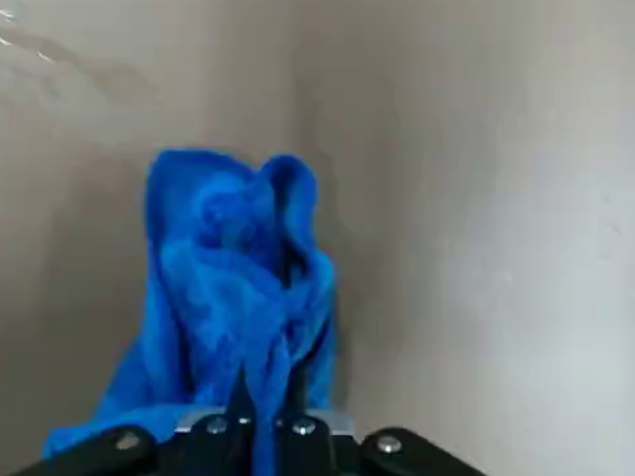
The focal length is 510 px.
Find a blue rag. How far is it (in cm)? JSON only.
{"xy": [240, 286], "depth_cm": 14.3}
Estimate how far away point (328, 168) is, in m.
0.20
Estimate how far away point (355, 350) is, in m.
0.21
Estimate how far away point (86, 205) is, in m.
0.18
